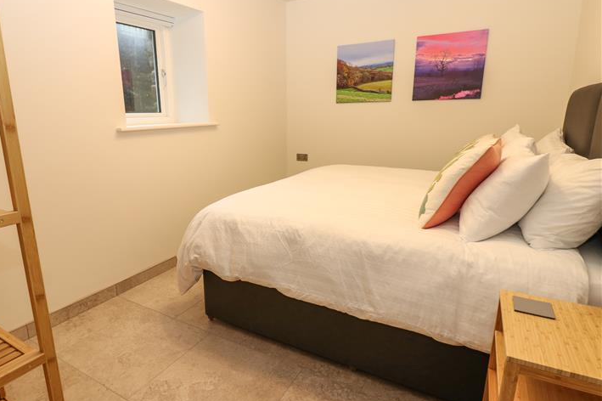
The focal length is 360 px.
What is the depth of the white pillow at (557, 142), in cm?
202.0
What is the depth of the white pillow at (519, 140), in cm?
162.8
